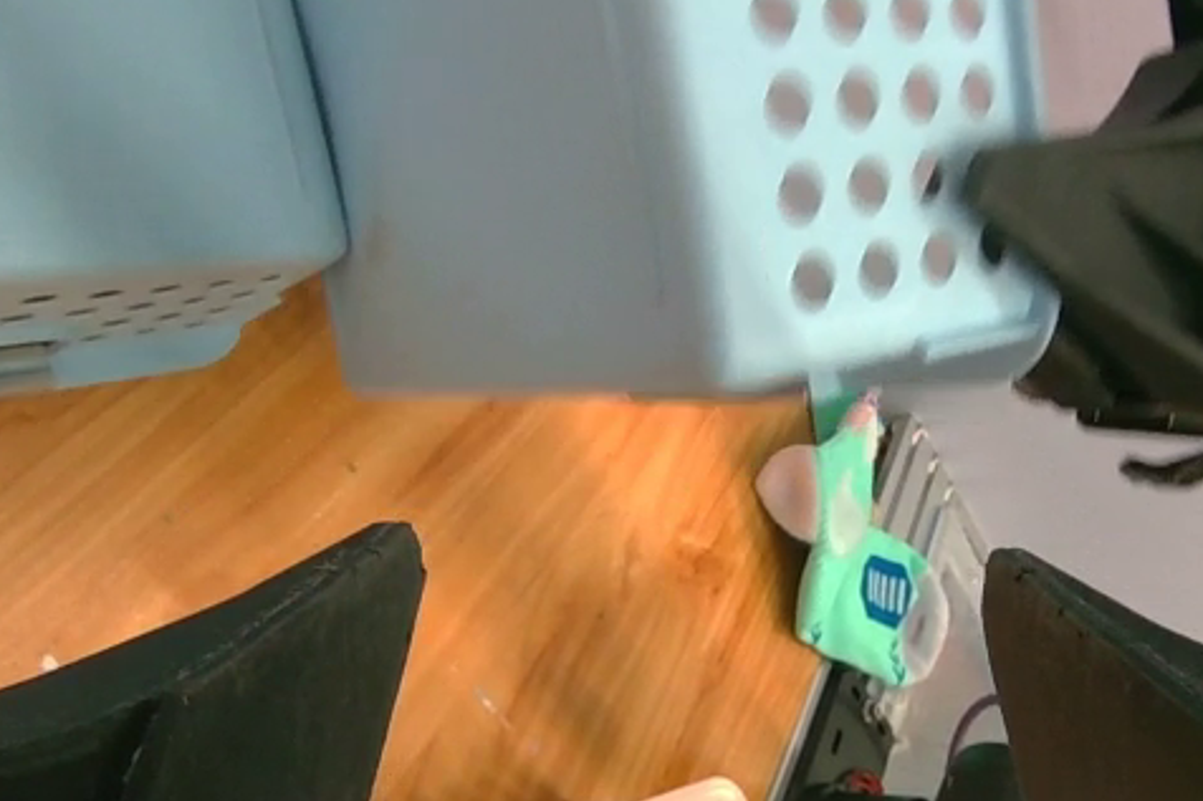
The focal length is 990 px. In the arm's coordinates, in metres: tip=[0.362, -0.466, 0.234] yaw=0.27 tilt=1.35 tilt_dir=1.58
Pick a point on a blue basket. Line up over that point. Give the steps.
Blue basket: pixel (653, 66)
Going straight down, the gripper lands at: (122, 651)
Error right in the picture ≈ -0.029 m, ignoring height (the point only appears right of the landing spot because of the viewpoint)
Error up in the picture ≈ 0.064 m
Picture right, in the arm's axes = (cos(yaw), sin(yaw)) = (cos(0.27), sin(0.27)) = (0.964, 0.267)
Picture up, in the arm's axes = (-sin(yaw), cos(yaw)) = (-0.267, 0.964)
Move = error right · picture right + error up · picture up = -0.029 · (0.964, 0.267) + 0.064 · (-0.267, 0.964) = (-0.045, 0.054) m
Target = tip + move = (0.362, -0.466) + (-0.045, 0.054) = (0.317, -0.412) m
Length of the move = √((-0.045)² + 0.054²) = 0.070 m
Lined up before the move (within 0.02 m)? 0.070 ≥ 0.02, so no
